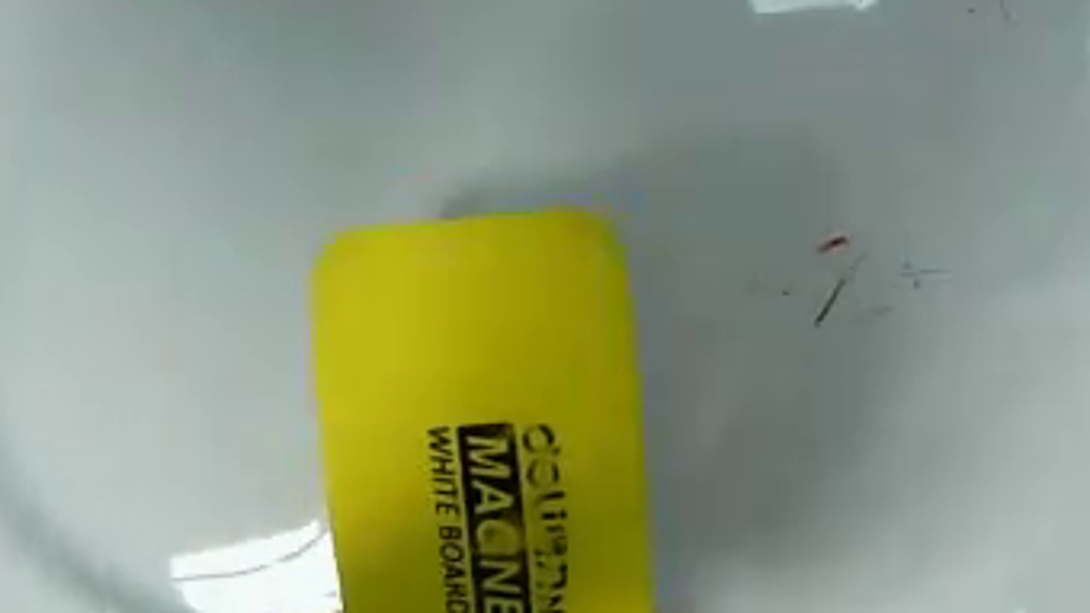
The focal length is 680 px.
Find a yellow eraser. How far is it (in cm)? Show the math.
Position in the image: (472, 338)
Edges: (337, 550), (647, 529)
Span in the image = √((647 − 337)² + (550 − 529)²) = 311 px
Actual span ≈ 4.6 cm
Depth = focal length × actual span ÷ span in the image = 680 × 4.6 ÷ 311 = 10.1 cm
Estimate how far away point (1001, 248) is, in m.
0.152
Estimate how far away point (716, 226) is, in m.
0.151
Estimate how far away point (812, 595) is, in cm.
14.6
